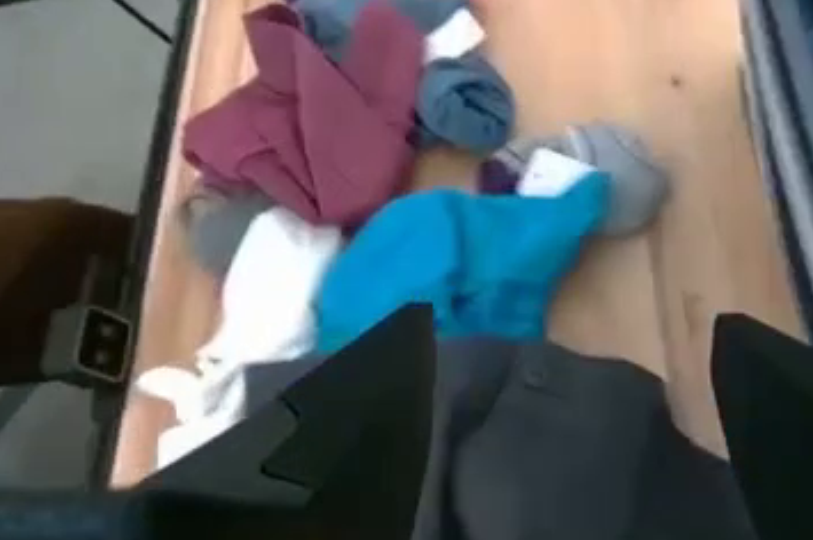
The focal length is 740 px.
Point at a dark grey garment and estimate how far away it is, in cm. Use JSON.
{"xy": [580, 520], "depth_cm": 33.0}
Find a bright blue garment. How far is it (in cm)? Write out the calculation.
Location: (468, 252)
Edge pixels: (328, 271), (574, 254)
Apparent size = √((574 - 328)² + (271 - 254)²) = 247 px
Actual size ≈ 16.2 cm
Depth = focal length · actual size / apparent size = 740 · 16.2 / 247 = 48.5 cm
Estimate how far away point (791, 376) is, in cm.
8.3
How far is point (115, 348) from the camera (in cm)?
49.8
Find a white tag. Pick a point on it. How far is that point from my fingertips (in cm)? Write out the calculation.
Where the fingertips would meet: pixel (581, 338), depth ≈ 10.9 cm
White tag: pixel (456, 35), depth ≈ 54.1 cm
Ahead = object depth - fingertip depth = 54.1 - 10.9 = 43.2 cm
Right of the fingertips ≈ -4.9 cm
Down from the fingertips ≈ -14.8 cm
Total distance = √(ahead² + right² + down²) = √(43.2² + (-4.9)² + (-14.8)²) = 45.9 cm
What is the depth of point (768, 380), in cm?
8.8
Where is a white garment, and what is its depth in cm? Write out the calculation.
Location: (285, 252)
Edge pixels: (158, 453), (323, 228)
Apparent size = √((323 - 158)² + (453 - 228)²) = 279 px
Actual size ≈ 17.2 cm
Depth = focal length · actual size / apparent size = 740 · 17.2 / 279 = 45.6 cm
